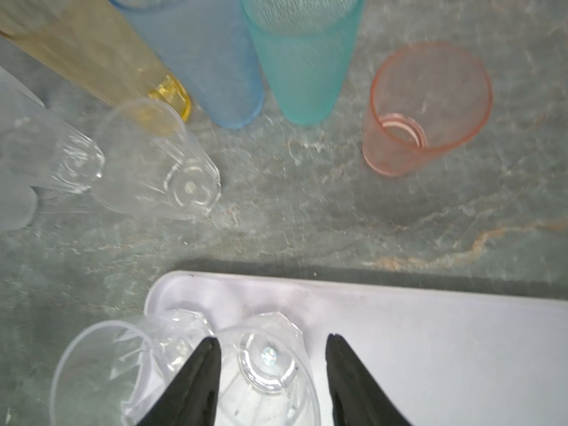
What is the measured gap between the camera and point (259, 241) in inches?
9.43

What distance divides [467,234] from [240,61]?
0.235m

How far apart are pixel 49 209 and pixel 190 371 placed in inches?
13.17

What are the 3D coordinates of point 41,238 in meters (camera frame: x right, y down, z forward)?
(-0.293, 0.028, 0.273)

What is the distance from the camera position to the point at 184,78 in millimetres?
182

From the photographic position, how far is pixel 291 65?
0.162 metres

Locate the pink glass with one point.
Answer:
[425,110]

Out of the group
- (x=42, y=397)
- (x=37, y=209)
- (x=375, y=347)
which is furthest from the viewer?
(x=37, y=209)

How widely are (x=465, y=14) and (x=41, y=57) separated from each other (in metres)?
0.373

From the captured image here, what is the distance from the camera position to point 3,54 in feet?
1.090

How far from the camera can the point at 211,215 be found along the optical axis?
250mm

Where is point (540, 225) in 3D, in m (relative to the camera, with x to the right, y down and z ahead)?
(0.216, 0.010, 0.213)

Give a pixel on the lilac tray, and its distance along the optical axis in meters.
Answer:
[455, 332], 0.205 meters

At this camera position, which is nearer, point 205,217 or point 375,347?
point 375,347

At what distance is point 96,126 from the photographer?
289mm

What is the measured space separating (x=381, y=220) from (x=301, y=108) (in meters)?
0.122

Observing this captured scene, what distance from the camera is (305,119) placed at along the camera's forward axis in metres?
0.238

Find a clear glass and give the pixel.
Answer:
(269, 359)

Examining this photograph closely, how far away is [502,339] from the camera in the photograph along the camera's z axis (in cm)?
20.1

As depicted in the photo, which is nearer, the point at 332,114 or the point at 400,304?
the point at 400,304
